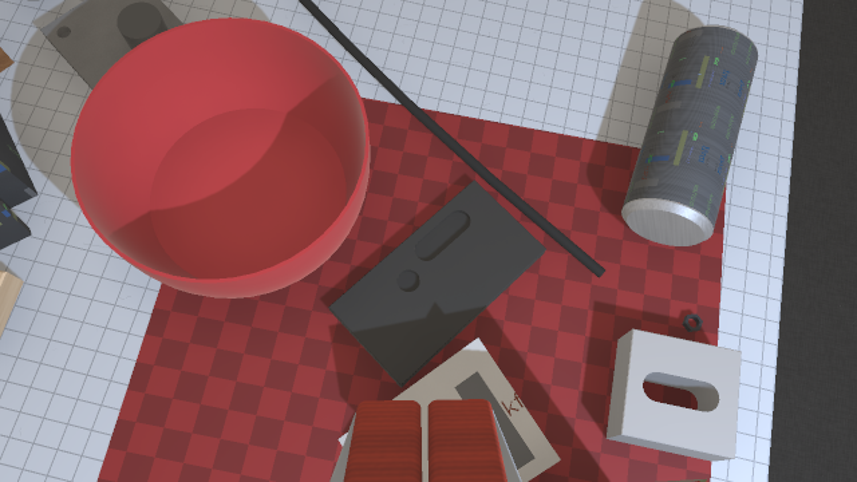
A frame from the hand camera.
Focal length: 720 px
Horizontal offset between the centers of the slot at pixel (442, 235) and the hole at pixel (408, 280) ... 3.6 centimeters
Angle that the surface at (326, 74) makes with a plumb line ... 4 degrees
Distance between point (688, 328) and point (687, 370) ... 4.2 centimeters
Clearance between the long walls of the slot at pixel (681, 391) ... 1.6 centimeters
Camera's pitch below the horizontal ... 71 degrees
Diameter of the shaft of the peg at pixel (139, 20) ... 2.7 centimeters
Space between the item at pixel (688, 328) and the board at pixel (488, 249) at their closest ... 9.2 centimeters
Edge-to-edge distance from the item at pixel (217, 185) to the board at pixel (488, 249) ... 2.2 centimeters
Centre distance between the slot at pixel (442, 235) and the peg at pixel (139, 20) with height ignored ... 23.5 centimeters
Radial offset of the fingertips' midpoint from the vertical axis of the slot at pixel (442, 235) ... 14.6 centimeters
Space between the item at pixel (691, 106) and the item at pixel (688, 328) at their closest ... 4.1 centimeters
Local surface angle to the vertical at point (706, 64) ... 71 degrees
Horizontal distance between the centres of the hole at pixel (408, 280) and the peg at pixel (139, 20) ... 23.8 centimeters
